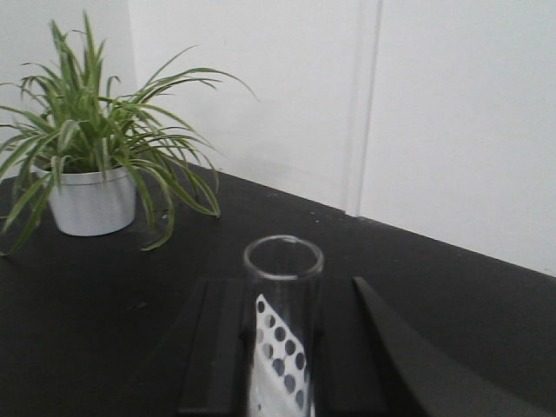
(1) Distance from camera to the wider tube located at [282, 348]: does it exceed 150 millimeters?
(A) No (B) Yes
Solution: A
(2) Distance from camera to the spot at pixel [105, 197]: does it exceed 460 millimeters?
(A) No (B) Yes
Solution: B
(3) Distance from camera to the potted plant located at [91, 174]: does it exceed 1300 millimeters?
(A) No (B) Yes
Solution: A
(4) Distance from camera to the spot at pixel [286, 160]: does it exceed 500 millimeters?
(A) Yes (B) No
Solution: A
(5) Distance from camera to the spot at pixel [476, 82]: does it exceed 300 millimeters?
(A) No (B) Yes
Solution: B
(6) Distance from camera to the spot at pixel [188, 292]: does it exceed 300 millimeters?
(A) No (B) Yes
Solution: B
